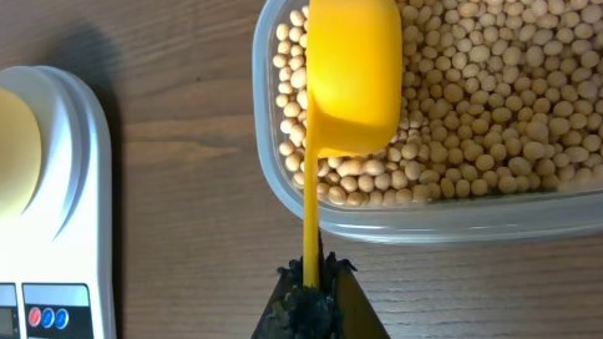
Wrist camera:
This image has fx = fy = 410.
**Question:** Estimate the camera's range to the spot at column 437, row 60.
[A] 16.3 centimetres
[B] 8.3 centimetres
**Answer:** A

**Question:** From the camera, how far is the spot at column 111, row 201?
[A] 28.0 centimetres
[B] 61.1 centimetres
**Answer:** A

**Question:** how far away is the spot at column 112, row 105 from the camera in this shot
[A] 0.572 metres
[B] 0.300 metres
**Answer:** B

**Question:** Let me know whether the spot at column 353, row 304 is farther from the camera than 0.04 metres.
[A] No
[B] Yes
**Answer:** B

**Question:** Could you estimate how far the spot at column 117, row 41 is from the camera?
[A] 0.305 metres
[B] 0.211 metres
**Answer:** A

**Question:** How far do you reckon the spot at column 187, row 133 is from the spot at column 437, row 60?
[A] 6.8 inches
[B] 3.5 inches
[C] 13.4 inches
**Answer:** A

